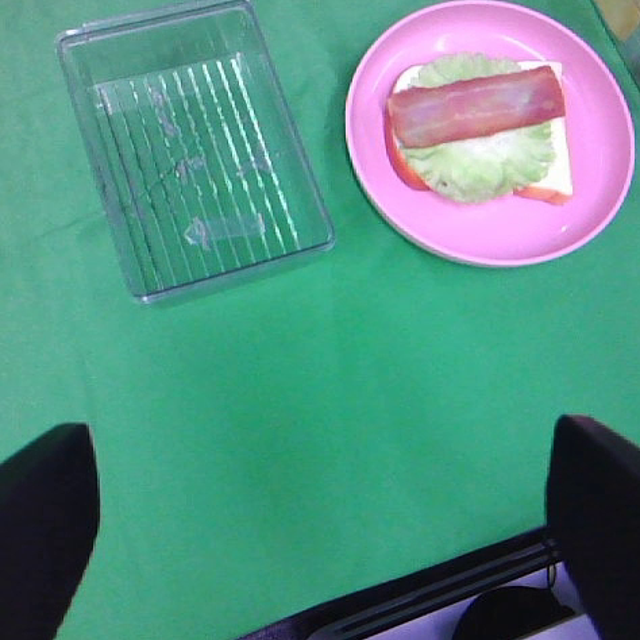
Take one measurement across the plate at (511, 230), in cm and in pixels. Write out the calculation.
True size ≈ 20.9 cm
Edge pixels: (346, 133), (632, 133)
Apparent size = 632 - 346 = 286 px
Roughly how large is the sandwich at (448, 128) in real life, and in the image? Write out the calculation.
True size ≈ 13.2 cm
Edge pixels: (385, 128), (565, 128)
Apparent size = 565 - 385 = 180 px
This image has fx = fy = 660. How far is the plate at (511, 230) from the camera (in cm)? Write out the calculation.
Depth = focal length * true size / apparent size = 660 * 20.9 / 286 = 48.2 cm
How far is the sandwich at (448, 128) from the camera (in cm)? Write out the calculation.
Depth = focal length * true size / apparent size = 660 * 13.2 / 180 = 48.4 cm
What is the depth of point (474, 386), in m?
0.46
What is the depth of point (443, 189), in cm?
46.5
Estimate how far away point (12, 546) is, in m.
0.09
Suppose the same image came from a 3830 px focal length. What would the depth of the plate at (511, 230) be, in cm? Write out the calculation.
Depth = focal length * true size / apparent size = 3830 * 20.9 / 286 = 279.9 cm
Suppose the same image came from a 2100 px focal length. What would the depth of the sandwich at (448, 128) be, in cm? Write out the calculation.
Depth = focal length * true size / apparent size = 2100 * 13.2 / 180 = 154.0 cm
